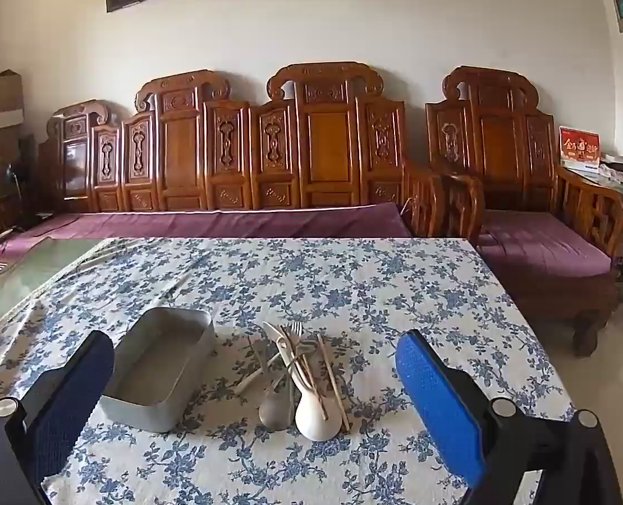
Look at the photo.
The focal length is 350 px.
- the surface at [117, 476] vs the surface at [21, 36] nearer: the surface at [117, 476]
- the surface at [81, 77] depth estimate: 1.47 metres
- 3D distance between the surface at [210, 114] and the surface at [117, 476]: 1.53 metres
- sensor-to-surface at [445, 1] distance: 1.22 metres
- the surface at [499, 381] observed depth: 0.43 metres
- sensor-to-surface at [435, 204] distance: 0.93 metres
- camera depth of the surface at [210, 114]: 1.48 metres
